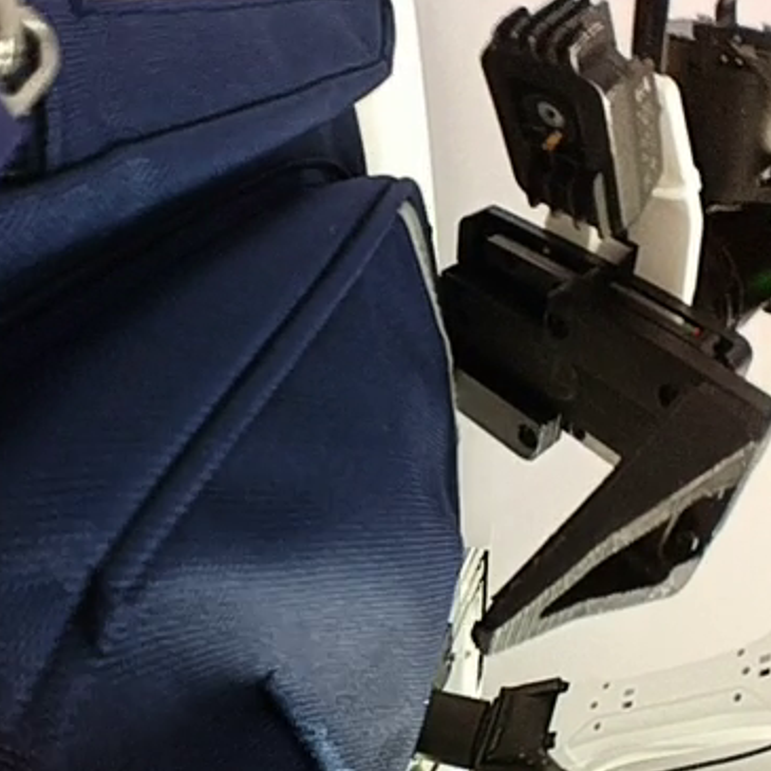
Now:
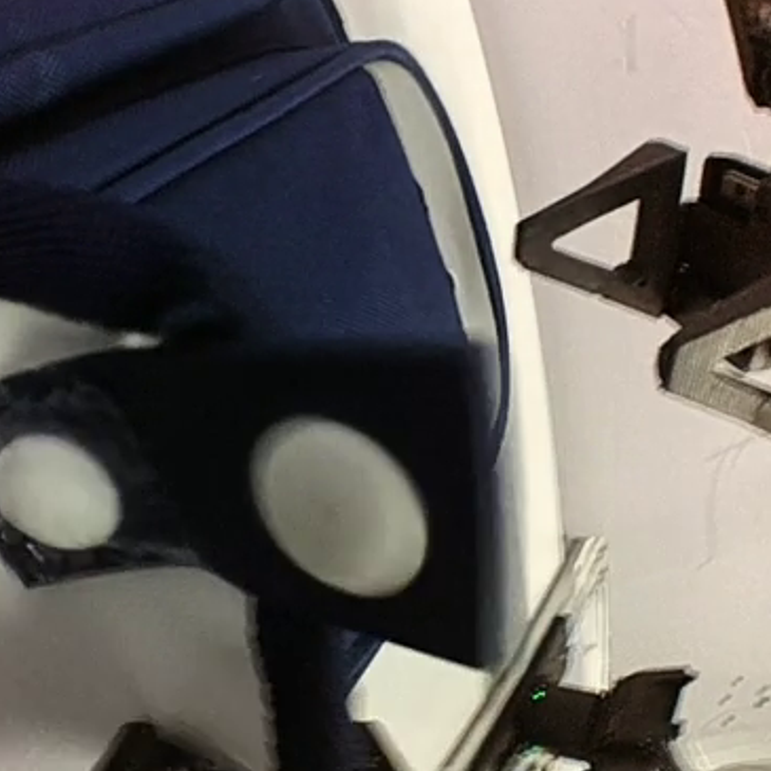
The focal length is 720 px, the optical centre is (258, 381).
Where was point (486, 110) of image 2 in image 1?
[415, 119]
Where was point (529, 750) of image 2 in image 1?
[413, 756]
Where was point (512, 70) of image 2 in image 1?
[443, 81]
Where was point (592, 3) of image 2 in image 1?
hidden
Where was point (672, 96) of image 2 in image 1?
hidden
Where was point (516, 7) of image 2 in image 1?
[457, 19]
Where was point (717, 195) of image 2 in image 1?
moved
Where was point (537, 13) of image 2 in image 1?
[477, 28]
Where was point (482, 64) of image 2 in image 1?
[416, 72]
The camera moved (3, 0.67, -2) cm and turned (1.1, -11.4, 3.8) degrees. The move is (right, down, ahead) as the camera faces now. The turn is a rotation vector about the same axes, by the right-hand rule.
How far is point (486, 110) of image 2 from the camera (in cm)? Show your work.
In image 1: (415, 119)
Lens distortion: too large to triangulate
Depth by eye ~ 48.9 cm
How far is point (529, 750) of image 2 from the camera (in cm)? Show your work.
In image 1: (413, 756)
Lens distortion: too large to triangulate
Depth by eye ~ 52.1 cm
